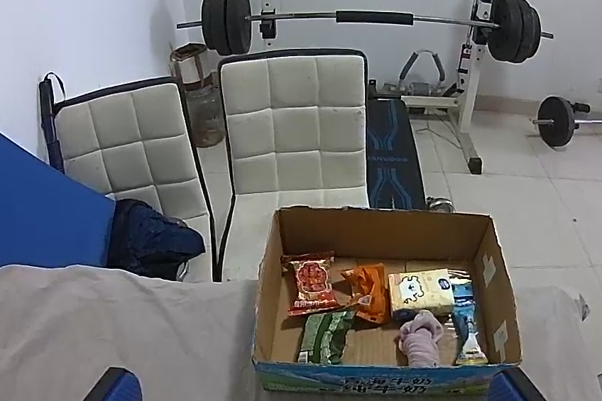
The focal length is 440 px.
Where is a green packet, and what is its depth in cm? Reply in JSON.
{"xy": [326, 331], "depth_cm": 59.0}
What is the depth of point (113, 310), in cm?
67.9
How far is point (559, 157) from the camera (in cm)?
213.8
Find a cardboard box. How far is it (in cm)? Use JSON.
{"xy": [409, 240], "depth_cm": 70.3}
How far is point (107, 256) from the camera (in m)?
1.084
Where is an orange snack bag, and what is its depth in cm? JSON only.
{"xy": [370, 279], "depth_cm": 66.1}
